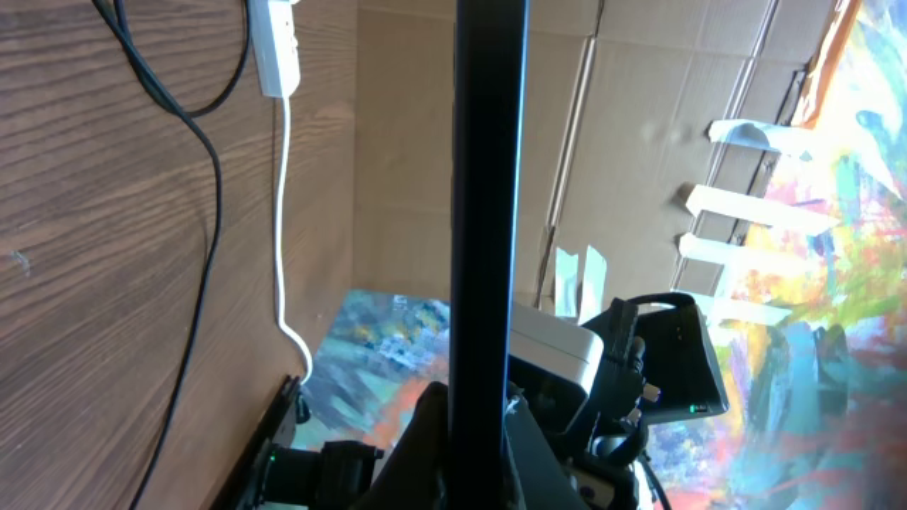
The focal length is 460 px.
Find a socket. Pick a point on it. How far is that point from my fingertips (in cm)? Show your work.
Where the fingertips would meet: pixel (450, 419), depth ≈ 9.5 cm
Socket: pixel (275, 43), depth ≈ 46.0 cm
Ahead = object depth - fingertip depth = 46.0 - 9.5 = 36.5 cm
Right of the fingertips ≈ -17.9 cm
Down from the fingertips ≈ -24.8 cm
Distance = √(ahead² + right² + down²) = √(36.5² + (-17.9)² + (-24.8)²) = 47.6 cm
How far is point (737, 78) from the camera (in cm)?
89.3
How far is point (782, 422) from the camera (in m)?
1.245
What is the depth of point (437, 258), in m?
1.066
